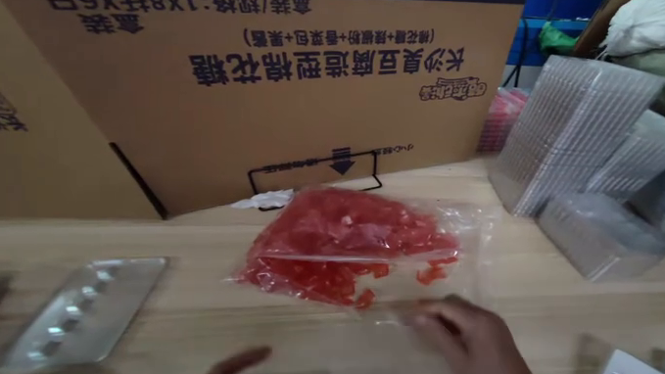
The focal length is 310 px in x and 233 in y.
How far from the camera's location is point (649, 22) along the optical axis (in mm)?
711

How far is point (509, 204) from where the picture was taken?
0.574 m

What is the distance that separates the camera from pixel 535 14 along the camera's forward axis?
1155 mm

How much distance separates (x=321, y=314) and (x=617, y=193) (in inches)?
22.28

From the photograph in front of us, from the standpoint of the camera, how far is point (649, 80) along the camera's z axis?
0.308m

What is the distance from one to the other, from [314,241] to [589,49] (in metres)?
1.454

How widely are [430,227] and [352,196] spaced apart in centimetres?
14.9

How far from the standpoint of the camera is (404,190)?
60.0 cm

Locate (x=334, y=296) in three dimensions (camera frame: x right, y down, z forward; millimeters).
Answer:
(8, 189, 458)

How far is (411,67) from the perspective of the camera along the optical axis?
45.8cm

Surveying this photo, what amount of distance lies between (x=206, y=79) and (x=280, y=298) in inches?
15.23

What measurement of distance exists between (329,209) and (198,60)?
324 mm

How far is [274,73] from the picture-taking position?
42.6cm

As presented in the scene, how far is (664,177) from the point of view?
0.452m

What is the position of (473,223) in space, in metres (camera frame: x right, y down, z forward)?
(0.243, 0.087, 0.521)

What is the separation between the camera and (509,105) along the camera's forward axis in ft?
2.011

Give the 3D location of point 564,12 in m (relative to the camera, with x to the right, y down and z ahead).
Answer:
(1.078, -1.081, 1.130)

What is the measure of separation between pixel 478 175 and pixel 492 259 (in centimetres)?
26.7
